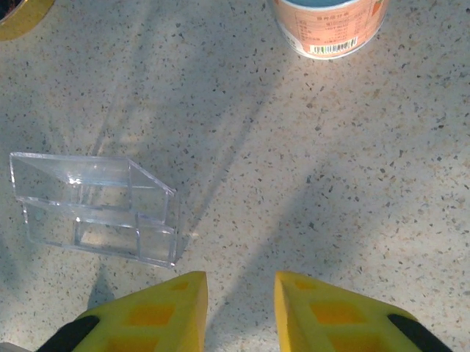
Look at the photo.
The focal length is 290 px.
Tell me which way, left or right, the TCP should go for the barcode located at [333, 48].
right
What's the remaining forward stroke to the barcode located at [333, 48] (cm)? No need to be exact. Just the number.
13
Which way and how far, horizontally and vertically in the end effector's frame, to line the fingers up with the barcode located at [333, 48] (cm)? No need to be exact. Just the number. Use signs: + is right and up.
[6, 7]
